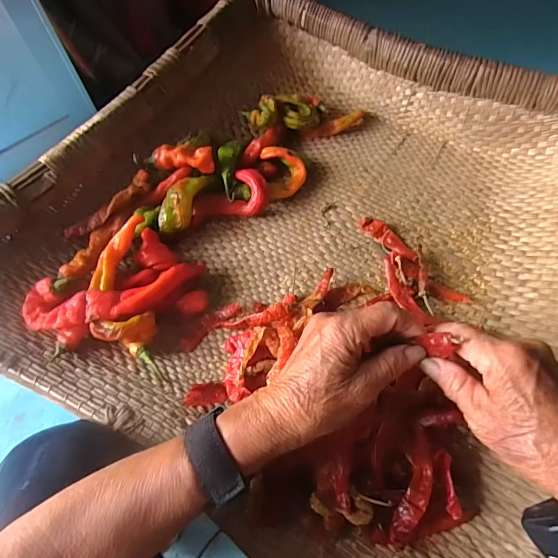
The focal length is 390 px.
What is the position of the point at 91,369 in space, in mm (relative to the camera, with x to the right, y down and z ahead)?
(-183, 88, 376)

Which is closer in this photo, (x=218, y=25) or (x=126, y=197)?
(x=126, y=197)

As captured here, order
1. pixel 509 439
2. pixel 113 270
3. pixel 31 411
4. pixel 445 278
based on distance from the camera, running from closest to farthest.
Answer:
pixel 509 439
pixel 113 270
pixel 445 278
pixel 31 411

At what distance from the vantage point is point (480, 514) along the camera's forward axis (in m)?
0.323

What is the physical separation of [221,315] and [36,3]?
86.7 centimetres

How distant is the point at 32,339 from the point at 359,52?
0.536 m

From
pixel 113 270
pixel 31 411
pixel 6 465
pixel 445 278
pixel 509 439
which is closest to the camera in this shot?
pixel 509 439

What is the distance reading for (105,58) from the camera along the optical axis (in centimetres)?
122.4

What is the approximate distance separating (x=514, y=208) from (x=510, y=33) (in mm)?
1131

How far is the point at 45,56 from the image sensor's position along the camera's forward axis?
88.4 cm

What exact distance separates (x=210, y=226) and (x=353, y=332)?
290 millimetres

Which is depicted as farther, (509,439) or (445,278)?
(445,278)

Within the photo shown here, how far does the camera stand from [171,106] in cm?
49.8

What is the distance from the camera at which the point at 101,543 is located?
0.731ft

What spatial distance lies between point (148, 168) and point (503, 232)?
0.446m

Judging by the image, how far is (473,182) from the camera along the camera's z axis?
534mm

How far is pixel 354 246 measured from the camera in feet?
1.526

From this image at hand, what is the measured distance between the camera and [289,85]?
0.607 m

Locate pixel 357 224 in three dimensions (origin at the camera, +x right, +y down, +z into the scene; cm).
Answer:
(9.8, -6.8, 48.3)

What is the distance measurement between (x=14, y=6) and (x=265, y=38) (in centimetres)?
59.9

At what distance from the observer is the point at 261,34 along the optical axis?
0.566 m

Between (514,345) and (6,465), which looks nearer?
(514,345)

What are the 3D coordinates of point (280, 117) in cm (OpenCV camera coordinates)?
(0.3, -22.7, 54.3)
